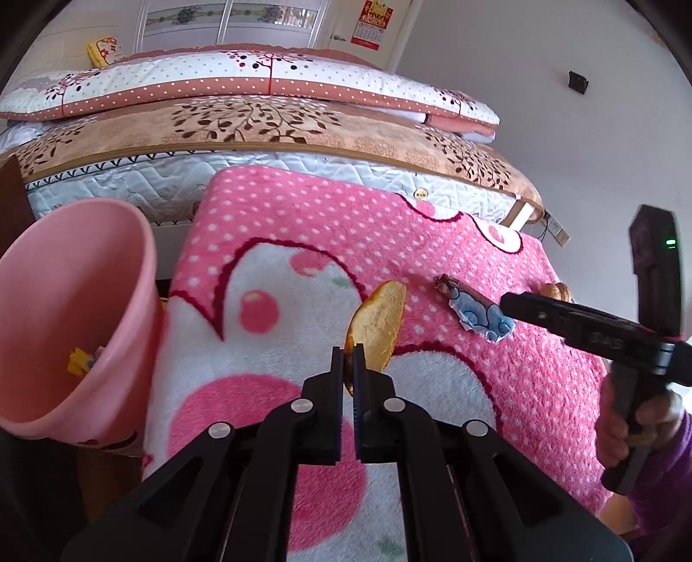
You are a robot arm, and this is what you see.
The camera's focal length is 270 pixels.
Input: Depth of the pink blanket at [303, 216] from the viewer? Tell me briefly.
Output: Looks like 25.1 centimetres.
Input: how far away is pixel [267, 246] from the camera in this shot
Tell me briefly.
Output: Close to 21.4 centimetres.
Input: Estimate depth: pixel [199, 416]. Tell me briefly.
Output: Maybe 11.6 centimetres.
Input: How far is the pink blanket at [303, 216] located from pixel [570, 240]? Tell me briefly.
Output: Close to 173.9 centimetres.
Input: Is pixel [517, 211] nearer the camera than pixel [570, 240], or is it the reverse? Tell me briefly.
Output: Pixel [517, 211] sits closer.
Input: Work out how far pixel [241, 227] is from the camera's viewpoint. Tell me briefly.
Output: That's 21.2 centimetres.
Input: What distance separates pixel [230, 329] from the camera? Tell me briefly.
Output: I'd say 16.0 centimetres.
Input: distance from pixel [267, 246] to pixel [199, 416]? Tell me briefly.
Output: It's about 14.4 centimetres.
